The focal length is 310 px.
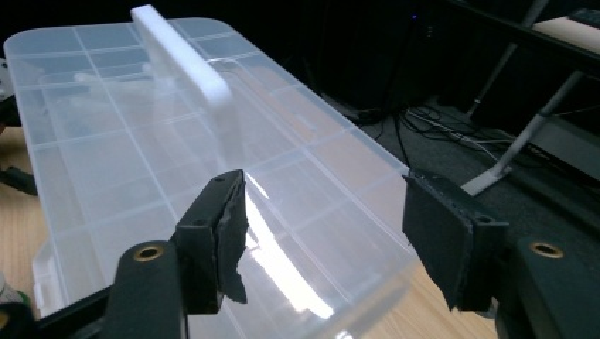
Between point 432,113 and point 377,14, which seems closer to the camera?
point 377,14

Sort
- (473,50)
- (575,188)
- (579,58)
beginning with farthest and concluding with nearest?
(473,50) > (575,188) > (579,58)

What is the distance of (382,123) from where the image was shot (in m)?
1.739

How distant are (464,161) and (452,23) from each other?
0.685 m

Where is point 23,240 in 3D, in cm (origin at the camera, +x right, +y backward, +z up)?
(-27.4, -30.3, -7.1)

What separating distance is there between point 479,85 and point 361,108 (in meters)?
0.748

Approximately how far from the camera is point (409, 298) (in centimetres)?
31.9

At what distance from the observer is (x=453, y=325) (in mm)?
306

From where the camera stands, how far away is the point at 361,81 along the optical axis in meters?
1.596

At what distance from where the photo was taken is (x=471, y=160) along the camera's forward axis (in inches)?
63.28

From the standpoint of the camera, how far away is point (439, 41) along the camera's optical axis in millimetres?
1511

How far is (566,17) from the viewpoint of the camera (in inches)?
39.20

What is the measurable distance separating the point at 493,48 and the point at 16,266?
6.734 feet

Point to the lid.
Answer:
(142, 141)

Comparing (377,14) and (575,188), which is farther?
(575,188)

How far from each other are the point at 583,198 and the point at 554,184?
0.436 feet

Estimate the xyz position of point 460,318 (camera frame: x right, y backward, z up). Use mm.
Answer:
(165, -312, -153)

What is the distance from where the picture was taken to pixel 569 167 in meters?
1.596
